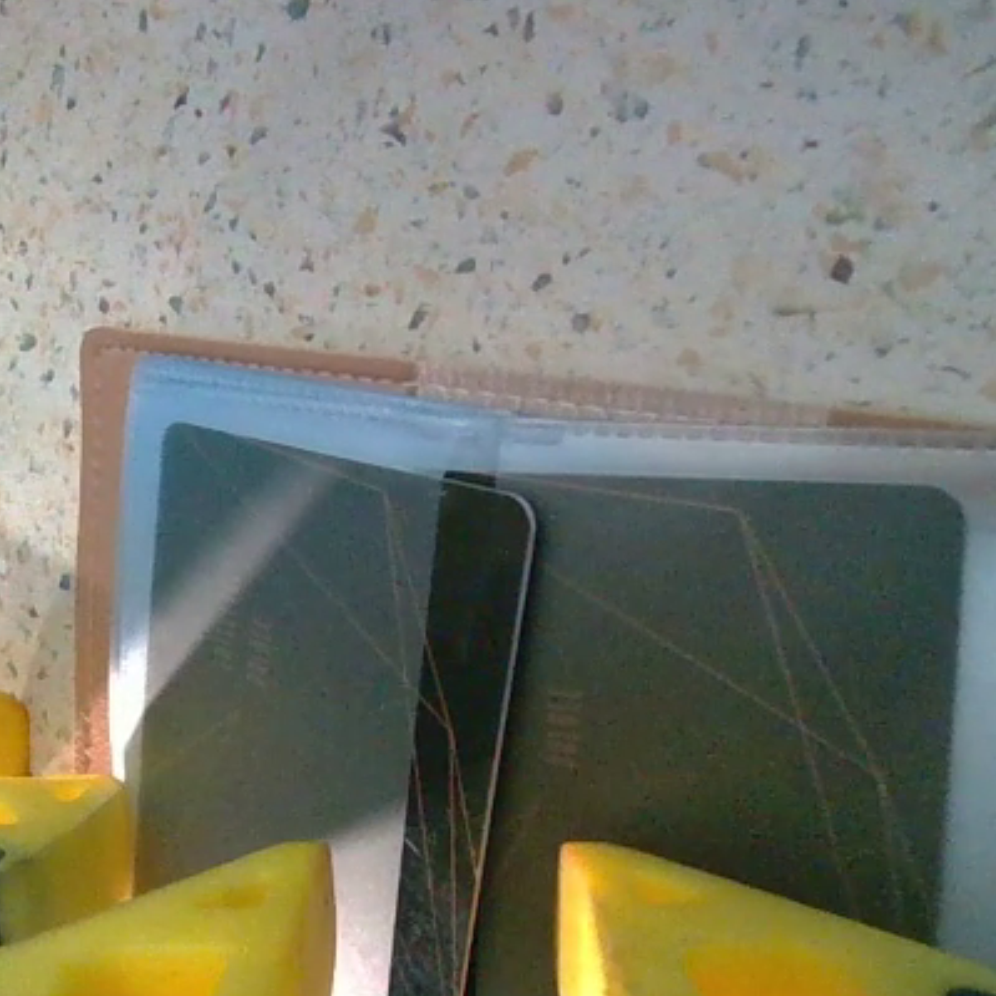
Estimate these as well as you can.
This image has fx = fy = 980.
how far is the tan card holder at (95,521) away from the gripper tips
(a) 9 cm
(b) 6 cm
a
